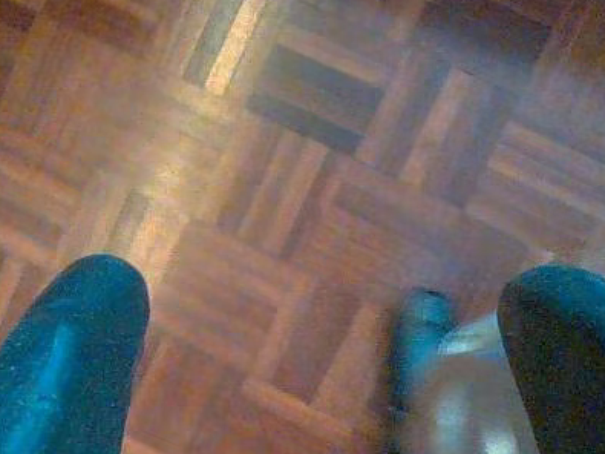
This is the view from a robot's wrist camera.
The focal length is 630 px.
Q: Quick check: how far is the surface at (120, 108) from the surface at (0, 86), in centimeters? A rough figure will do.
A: 15 centimetres
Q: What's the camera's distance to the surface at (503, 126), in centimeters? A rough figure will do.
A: 65 centimetres
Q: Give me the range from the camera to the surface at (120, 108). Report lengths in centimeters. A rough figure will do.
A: 68 centimetres
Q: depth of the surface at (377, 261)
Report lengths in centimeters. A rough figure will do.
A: 66 centimetres
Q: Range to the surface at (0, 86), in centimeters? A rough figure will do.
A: 70 centimetres
